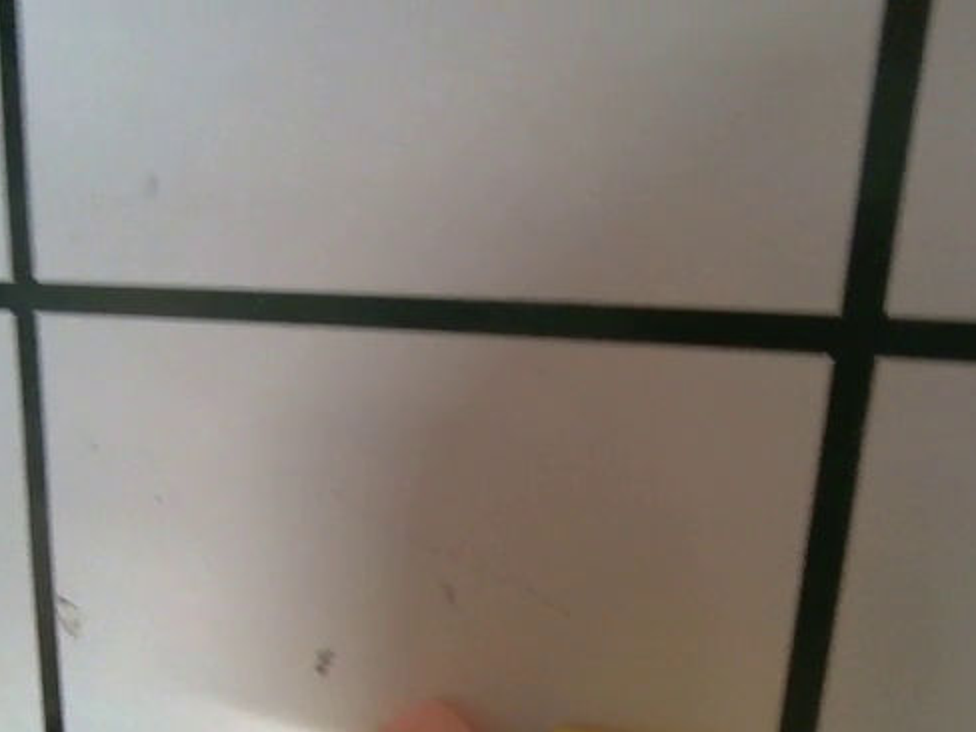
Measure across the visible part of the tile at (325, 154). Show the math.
Actual size ≈ 9.4 cm
Endpoints: (33, 154), (857, 154)
Size in pixels = 857 − 33 = 824 px
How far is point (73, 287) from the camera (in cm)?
10.1
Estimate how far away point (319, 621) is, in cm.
10.0
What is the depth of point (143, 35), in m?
0.091
